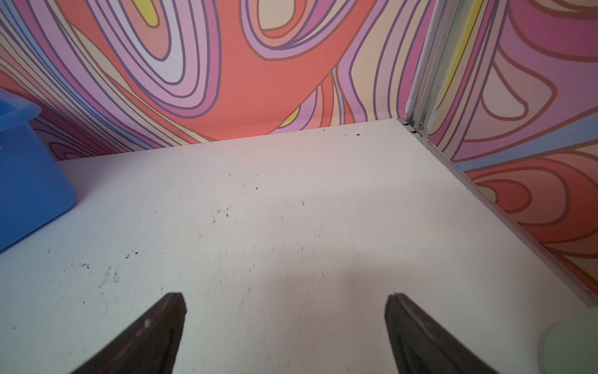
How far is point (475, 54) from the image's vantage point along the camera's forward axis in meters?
0.293

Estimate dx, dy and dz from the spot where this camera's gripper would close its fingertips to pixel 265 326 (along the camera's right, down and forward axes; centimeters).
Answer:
(-2.0, 5.8, 8.0)

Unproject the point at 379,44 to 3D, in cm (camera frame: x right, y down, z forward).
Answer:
(15.7, -22.9, 36.1)

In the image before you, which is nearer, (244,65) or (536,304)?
(536,304)

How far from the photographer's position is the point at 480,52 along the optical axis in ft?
0.935

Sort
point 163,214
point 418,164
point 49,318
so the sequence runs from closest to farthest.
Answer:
point 49,318, point 163,214, point 418,164

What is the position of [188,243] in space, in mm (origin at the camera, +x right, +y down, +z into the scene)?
(-116, 61, 243)

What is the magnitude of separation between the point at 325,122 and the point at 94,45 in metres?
0.419

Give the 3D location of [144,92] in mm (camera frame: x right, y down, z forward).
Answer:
(-268, -164, 389)

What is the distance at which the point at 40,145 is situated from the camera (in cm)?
26.3

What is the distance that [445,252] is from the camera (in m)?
0.207

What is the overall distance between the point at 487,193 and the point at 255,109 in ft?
1.312

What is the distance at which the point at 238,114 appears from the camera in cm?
42.2

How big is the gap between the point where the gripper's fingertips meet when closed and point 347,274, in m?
0.122

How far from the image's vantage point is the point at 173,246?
0.242 metres

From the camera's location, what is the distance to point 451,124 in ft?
1.147

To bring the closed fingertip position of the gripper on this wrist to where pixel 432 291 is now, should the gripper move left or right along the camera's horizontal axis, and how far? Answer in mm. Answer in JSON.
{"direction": "right", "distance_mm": 125}

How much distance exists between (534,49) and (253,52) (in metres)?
0.361

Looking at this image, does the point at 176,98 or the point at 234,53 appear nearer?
the point at 234,53

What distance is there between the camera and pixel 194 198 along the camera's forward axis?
0.982 feet

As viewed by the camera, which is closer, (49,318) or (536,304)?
(536,304)

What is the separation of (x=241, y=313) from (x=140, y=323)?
12.4 centimetres

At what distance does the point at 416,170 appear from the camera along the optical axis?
0.295 metres

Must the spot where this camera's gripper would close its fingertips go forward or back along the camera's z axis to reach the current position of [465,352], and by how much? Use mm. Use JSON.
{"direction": "back", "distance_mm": 35}

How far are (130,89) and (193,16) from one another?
173 millimetres

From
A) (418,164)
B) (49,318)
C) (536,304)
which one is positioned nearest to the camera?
(536,304)

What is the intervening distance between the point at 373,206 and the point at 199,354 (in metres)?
0.222
